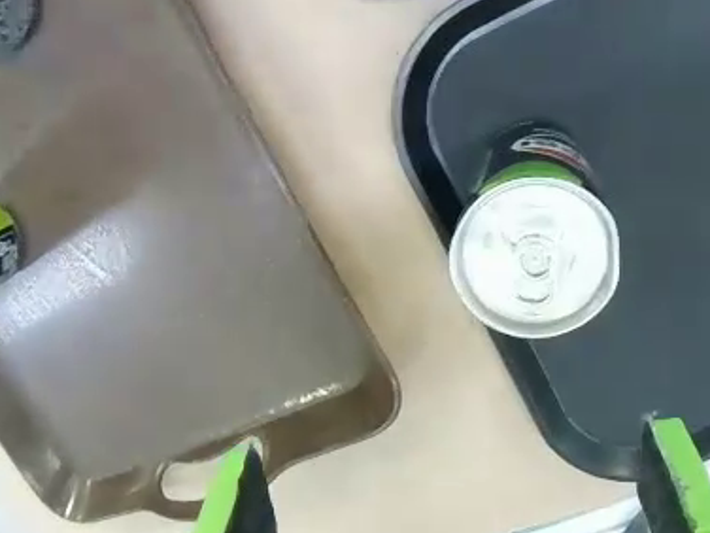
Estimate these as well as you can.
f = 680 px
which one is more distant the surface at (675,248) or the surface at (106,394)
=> The surface at (106,394).
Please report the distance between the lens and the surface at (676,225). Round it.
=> 30 centimeters.
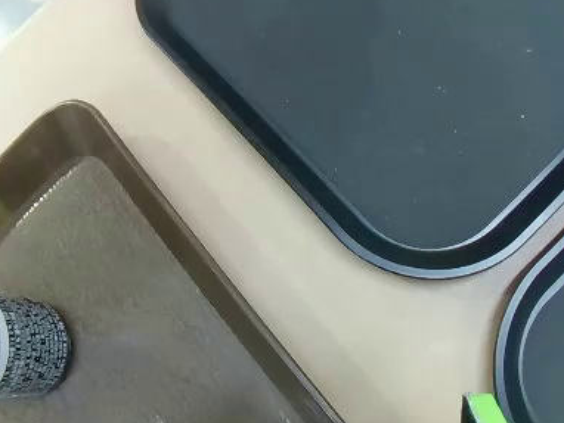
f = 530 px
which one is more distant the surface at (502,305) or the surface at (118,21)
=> The surface at (118,21).
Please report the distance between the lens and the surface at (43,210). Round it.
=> 28 centimeters.
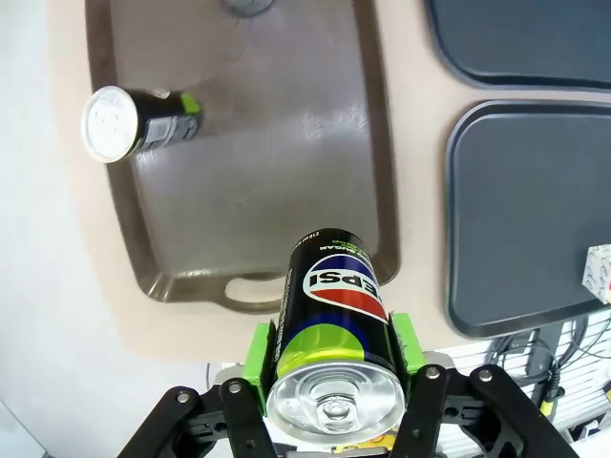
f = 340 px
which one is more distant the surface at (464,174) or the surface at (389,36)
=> The surface at (464,174).
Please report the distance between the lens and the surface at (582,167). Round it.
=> 30 centimeters.
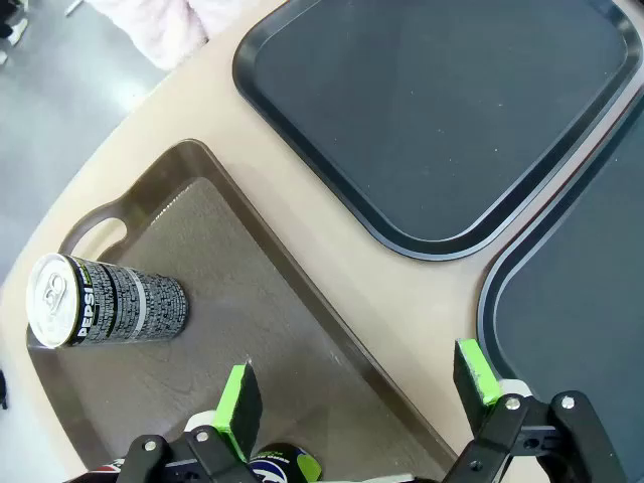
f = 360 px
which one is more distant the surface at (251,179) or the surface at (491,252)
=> The surface at (251,179).
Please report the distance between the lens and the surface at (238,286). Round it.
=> 26 centimeters.
